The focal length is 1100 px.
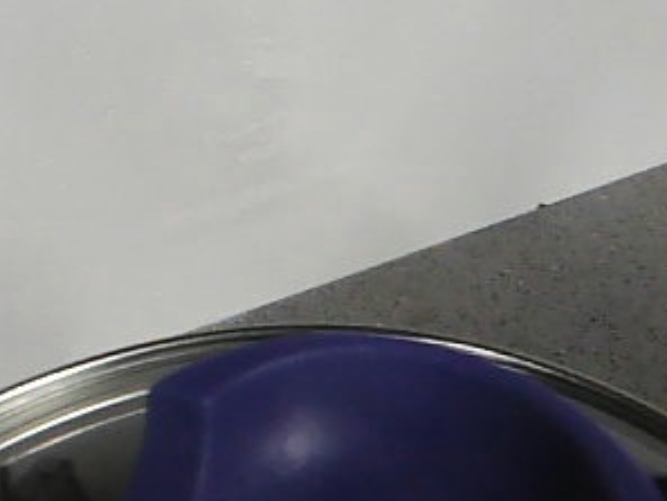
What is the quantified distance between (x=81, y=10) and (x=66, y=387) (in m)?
0.19

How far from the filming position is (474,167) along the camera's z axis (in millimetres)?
479

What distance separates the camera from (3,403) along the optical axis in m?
0.18

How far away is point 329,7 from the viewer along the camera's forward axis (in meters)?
0.40

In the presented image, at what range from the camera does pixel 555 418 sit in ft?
0.38

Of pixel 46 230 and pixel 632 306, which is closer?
pixel 46 230

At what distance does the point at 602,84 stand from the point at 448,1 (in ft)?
0.35

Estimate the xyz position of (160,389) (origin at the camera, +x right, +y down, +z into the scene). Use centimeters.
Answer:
(-1.8, 1.4, 11.5)

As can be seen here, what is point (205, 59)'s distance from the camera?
38.1 centimetres

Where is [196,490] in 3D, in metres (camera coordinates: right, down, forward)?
(-0.013, 0.023, 0.108)

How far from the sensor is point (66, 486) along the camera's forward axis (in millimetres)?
104

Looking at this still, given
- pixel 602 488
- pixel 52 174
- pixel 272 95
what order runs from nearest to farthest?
pixel 602 488 → pixel 52 174 → pixel 272 95

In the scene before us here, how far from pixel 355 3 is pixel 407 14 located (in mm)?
25

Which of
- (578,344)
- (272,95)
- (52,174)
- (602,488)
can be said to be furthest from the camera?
(578,344)

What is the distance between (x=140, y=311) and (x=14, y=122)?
0.10 metres

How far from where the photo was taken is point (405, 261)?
48.2 centimetres

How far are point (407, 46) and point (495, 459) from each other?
1.061 ft

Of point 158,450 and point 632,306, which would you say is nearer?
point 158,450

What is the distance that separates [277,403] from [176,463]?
13 millimetres

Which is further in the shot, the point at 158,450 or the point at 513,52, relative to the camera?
the point at 513,52

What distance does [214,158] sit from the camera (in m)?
0.41

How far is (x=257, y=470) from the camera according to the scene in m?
0.11

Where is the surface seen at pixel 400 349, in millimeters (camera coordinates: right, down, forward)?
(7, 11, 120)
